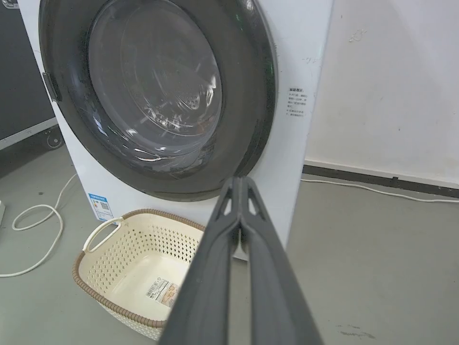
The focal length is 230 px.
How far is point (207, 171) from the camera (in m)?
0.474
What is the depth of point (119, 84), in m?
0.510
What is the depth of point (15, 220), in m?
0.813
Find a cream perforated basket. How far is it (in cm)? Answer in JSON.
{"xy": [127, 271], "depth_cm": 63.7}
